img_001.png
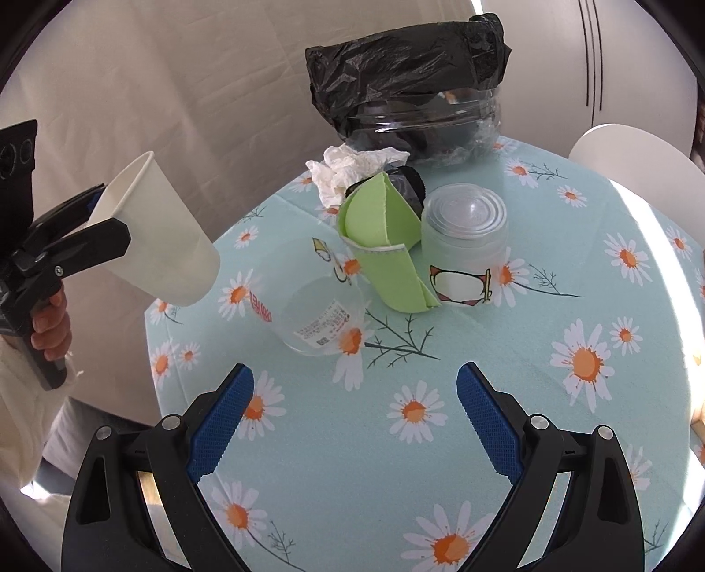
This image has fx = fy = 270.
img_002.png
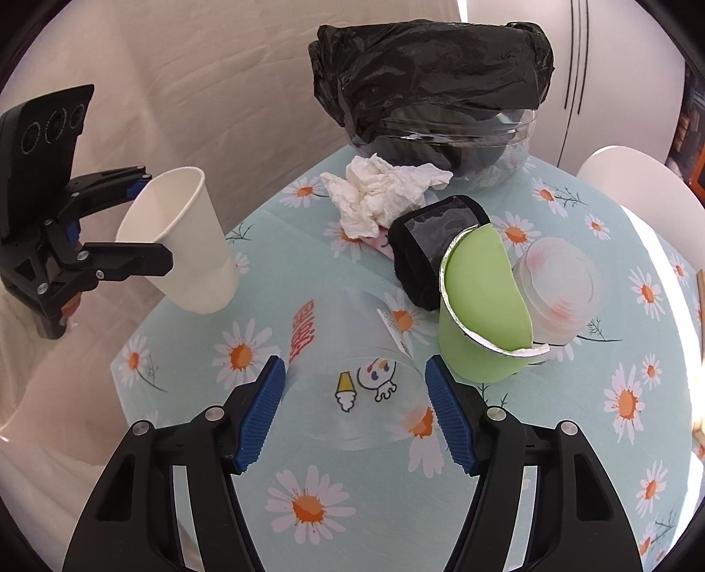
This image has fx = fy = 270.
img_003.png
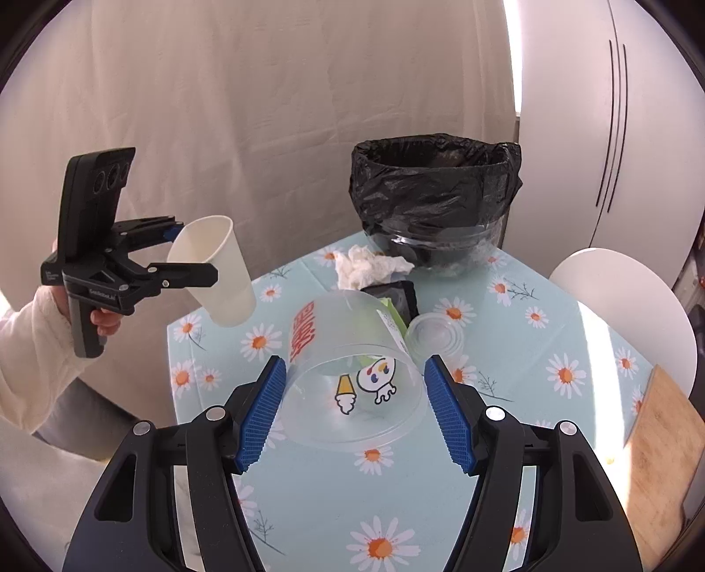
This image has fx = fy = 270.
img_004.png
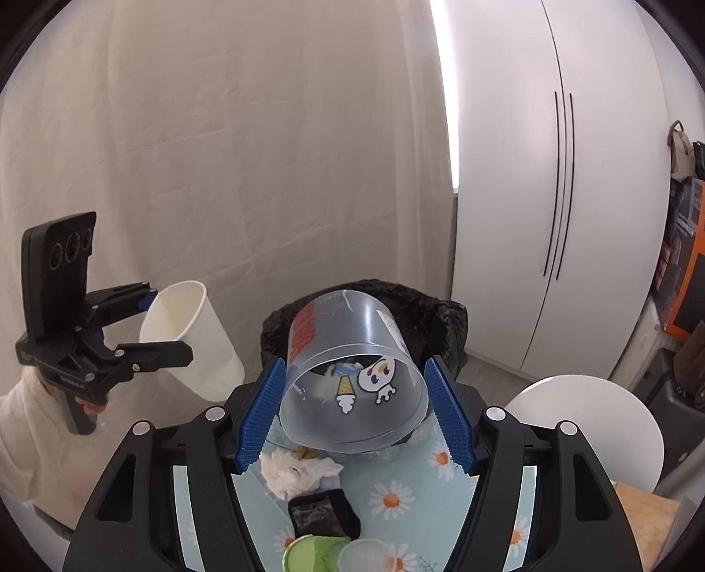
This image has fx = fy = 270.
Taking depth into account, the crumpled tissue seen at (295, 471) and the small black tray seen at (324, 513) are 67 mm apart.
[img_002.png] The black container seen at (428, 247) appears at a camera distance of 169 mm.
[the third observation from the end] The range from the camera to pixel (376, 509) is 131 mm.
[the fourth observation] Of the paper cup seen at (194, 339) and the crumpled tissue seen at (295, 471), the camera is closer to the paper cup.
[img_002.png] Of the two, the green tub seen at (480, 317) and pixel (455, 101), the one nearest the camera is the green tub seen at (480, 317).
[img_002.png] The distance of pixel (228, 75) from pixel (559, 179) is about 550 mm.
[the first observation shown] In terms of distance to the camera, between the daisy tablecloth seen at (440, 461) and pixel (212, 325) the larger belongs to pixel (212, 325).
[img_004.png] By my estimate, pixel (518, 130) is 783 mm from the camera.
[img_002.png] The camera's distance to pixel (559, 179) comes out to 260 mm.
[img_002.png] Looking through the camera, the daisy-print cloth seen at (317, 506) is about 137 mm away.
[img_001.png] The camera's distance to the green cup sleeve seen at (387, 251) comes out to 139 mm.
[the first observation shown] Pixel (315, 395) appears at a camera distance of 190 mm.
